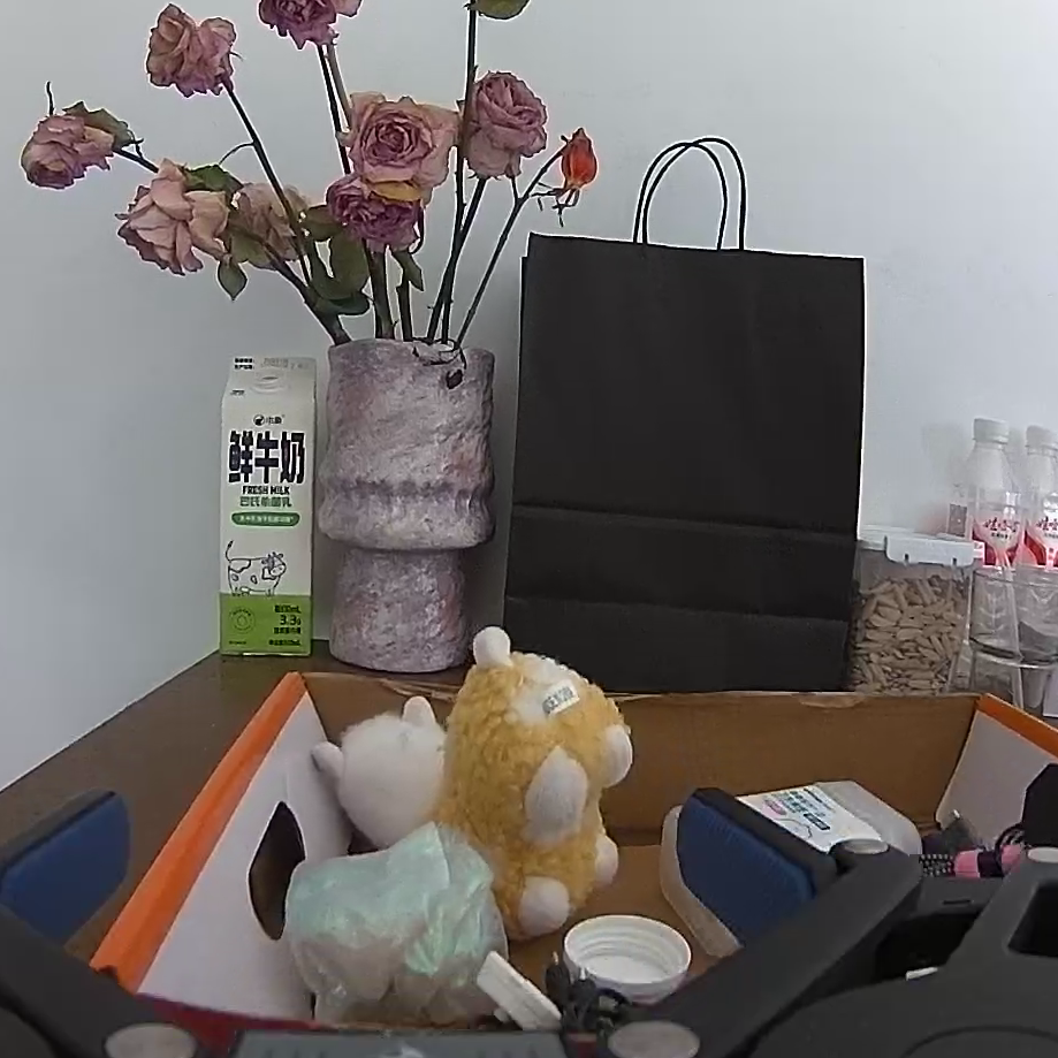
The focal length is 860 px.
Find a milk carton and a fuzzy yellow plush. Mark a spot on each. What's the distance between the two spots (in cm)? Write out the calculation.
Milk carton: pixel (268, 408), depth: about 64.6 cm
Fuzzy yellow plush: pixel (537, 740), depth: about 25.0 cm
Offset in the image plane: about 23.1 cm
Depth offset = 64.6 - 25.0 = 39.6 cm
Total distance = sqrt(offset in the image plane^2 + depth offset^2) = sqrt(23.1^2 + 39.6^2) = 45.8 cm
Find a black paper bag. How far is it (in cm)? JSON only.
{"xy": [684, 523], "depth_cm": 58.7}
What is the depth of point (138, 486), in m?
0.78
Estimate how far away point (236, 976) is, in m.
0.20
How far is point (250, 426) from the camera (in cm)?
64.6
